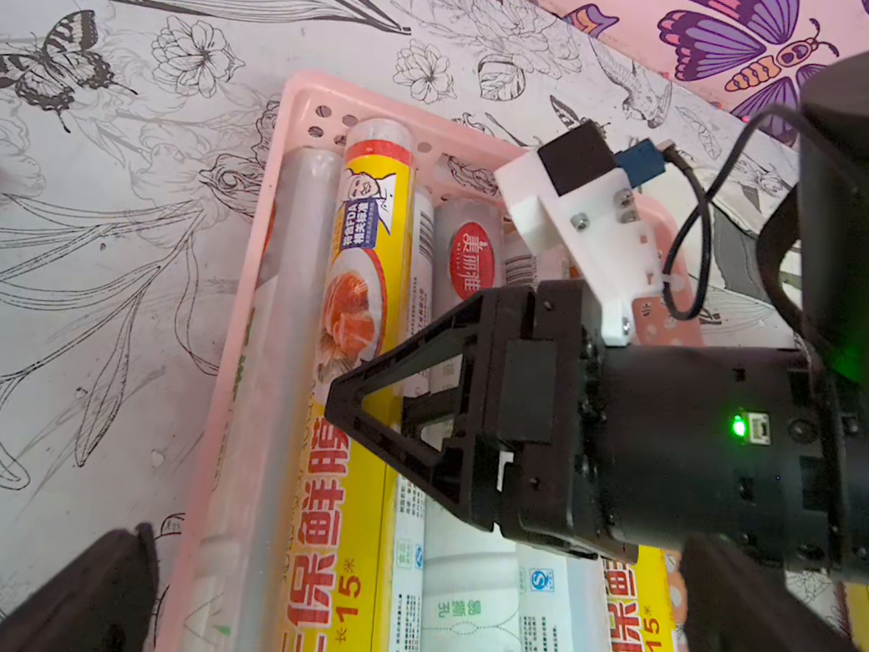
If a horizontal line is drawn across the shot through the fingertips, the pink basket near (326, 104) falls above it.
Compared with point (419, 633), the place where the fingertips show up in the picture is higher.
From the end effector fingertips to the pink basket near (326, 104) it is 9 in.
